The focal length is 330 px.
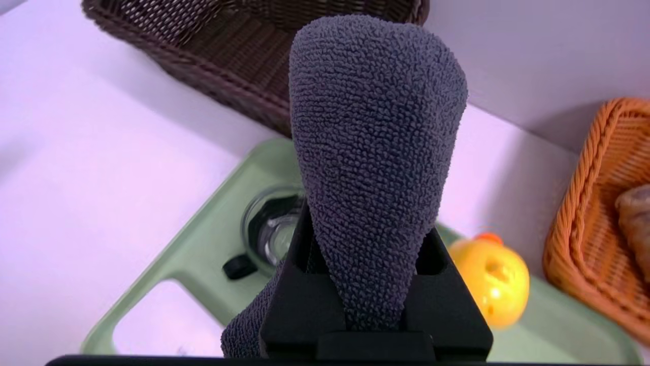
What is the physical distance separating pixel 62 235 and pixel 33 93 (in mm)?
212

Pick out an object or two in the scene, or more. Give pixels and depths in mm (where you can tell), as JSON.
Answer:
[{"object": "bread roll", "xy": [634, 213], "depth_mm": 291}, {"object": "cloth", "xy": [376, 153]}]

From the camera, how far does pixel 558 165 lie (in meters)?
0.363

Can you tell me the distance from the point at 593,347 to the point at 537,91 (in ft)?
0.799

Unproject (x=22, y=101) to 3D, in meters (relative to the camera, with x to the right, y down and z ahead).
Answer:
(-0.366, -0.103, 0.393)

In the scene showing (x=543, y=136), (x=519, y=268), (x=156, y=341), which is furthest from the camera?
(x=543, y=136)

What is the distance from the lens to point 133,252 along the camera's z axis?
307 millimetres

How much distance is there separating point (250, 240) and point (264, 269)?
0.029 m

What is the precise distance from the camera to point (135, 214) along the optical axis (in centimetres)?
32.7

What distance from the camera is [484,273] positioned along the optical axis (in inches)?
7.17

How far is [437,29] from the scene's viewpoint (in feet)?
1.159

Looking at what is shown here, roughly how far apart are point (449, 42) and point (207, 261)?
33.4 centimetres

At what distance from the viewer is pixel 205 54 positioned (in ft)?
1.338

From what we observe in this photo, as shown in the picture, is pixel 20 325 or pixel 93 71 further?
pixel 93 71

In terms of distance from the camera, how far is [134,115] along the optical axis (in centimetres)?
39.1

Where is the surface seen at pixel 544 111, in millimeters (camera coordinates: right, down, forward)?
(233, -81, 353)

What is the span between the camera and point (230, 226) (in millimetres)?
321

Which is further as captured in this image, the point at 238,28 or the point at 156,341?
the point at 238,28
